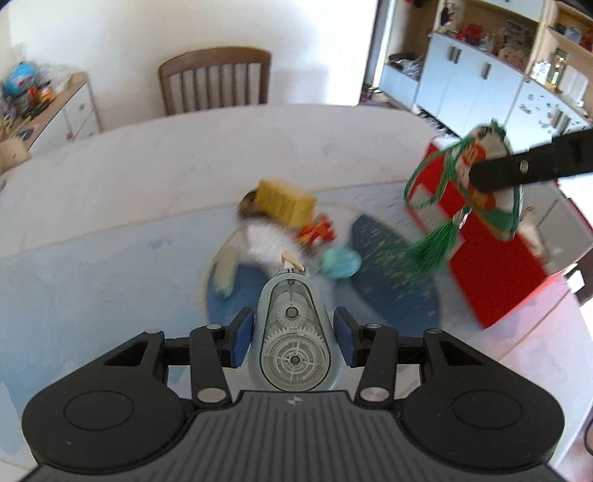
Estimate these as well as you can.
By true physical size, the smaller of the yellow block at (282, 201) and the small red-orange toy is the small red-orange toy.
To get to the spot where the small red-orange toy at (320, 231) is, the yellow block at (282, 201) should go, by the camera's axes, 0.040 metres to the right, 0.031 metres down and 0.012 metres forward.
